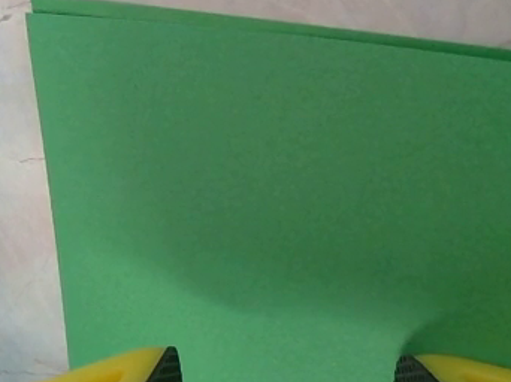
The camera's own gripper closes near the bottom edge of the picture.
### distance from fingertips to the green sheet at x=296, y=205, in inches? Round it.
1

